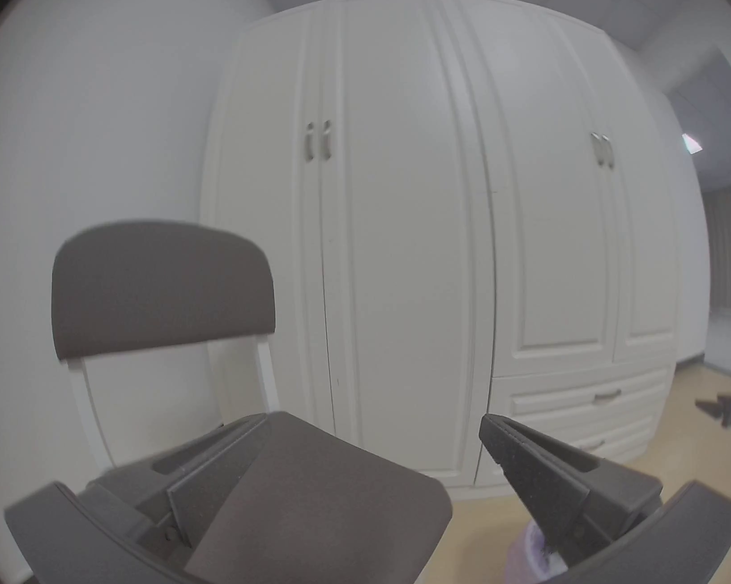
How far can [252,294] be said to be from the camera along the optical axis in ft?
1.353

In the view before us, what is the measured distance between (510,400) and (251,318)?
2.040 ft

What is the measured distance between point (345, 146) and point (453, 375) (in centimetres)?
61.9

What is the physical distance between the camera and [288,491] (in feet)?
0.699

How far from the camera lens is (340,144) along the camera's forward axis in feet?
1.729

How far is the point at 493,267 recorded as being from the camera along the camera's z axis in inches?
19.10

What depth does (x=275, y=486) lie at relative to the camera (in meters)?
0.220

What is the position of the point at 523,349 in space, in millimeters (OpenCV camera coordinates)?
(382, 137, 479)

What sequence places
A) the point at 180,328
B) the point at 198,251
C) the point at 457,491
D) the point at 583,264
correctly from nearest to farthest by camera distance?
the point at 180,328
the point at 198,251
the point at 583,264
the point at 457,491

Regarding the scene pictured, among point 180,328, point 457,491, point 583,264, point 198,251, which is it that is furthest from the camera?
point 457,491

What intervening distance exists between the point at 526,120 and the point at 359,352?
747mm

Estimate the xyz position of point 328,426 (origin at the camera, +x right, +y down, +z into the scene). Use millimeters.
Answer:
(-104, 363, 569)

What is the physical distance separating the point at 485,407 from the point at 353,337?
0.376 meters

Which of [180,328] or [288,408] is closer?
[180,328]

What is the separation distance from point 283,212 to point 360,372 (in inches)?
17.38

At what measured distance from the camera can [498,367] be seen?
19.31 inches

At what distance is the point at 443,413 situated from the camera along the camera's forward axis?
51.7 centimetres

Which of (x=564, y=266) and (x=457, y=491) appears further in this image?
(x=457, y=491)

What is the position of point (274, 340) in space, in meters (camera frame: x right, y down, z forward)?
(-0.239, 0.124, 0.580)

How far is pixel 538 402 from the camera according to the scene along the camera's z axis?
1.551 ft

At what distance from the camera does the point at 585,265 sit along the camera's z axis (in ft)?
1.452

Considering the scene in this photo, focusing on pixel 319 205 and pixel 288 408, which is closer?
pixel 319 205

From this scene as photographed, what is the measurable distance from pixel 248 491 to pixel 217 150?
846 mm
